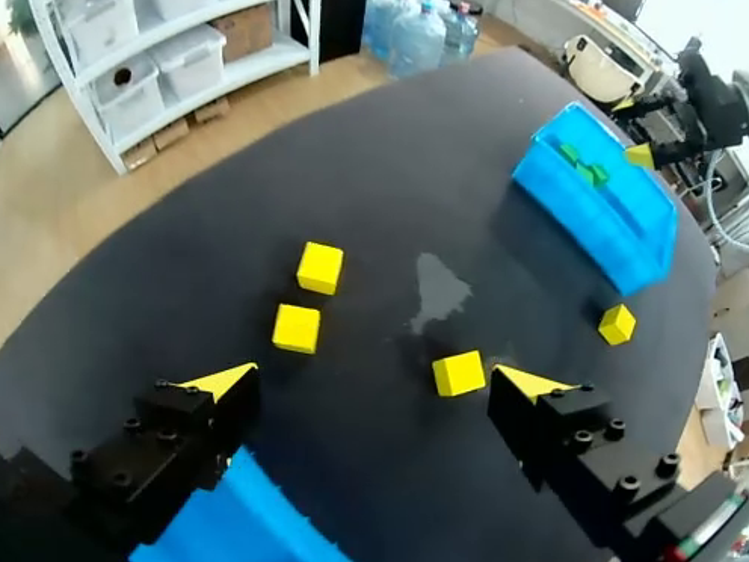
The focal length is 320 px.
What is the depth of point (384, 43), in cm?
151.9
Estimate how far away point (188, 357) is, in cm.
22.6
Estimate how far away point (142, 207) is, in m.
1.049
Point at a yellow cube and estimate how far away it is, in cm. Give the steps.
Pixel: (320, 263)
Endpoints: (300, 263), (339, 273)
Apparent size = √((339 − 300)² + (273 − 263)²) = 40 px
Physical size ≈ 3.1 cm
Distance = focal length × physical size ÷ apparent size = 320 × 3.1 ÷ 40 = 24.8 cm
